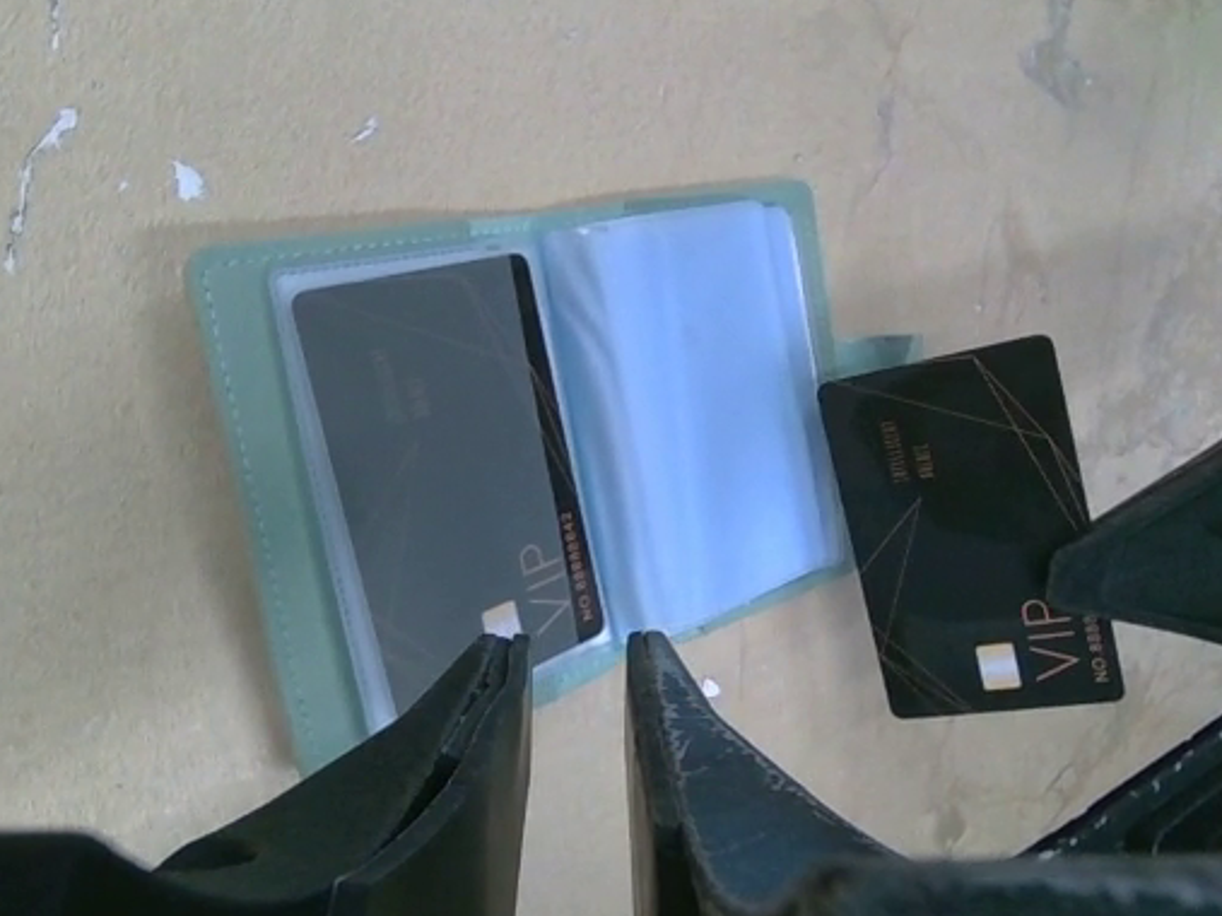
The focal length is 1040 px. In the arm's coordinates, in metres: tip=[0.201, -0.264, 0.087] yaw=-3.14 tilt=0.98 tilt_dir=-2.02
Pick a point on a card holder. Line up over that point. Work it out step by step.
Card holder: pixel (676, 278)
Going straight down, the gripper lands at: (411, 615)
Error right in the image ≈ 0.063 m
Error up in the image ≈ 0.073 m
Image right, in the arm's axes = (cos(yaw), sin(yaw)) = (cos(-3.14), sin(-3.14)) = (-1.000, -0.002)
Image up, in the arm's axes = (-sin(yaw), cos(yaw)) = (0.002, -1.000)
Move = error right × image right + error up × image up = 0.063 × (-1.000, -0.002) + 0.073 × (0.002, -1.000) = (-0.063, -0.073) m
New position = tip + move = (0.201, -0.264) + (-0.063, -0.073) = (0.138, -0.337) m
Length of the move = √((-0.063)² + (-0.073)²) = 0.096 m
Lined up already (within 0.02 m)? 0.096 ≥ 0.02, so no
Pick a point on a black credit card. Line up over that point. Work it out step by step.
Black credit card: pixel (950, 442)
Going straight down, the gripper lands at: (411, 615)
Error right in the image ≈ 0.116 m
Error up in the image ≈ 0.036 m
Image right, in the arm's axes = (cos(yaw), sin(yaw)) = (cos(-3.14), sin(-3.14)) = (-1.000, -0.002)
Image up, in the arm's axes = (-sin(yaw), cos(yaw)) = (0.002, -1.000)
Move = error right × image right + error up × image up = 0.116 × (-1.000, -0.002) + 0.036 × (0.002, -1.000) = (-0.116, -0.036) m
New position = tip + move = (0.201, -0.264) + (-0.116, -0.036) = (0.085, -0.300) m
Length of the move = √((-0.116)² + (-0.036)²) = 0.121 m
Lined up already (within 0.02 m)? 0.121 ≥ 0.02, so no
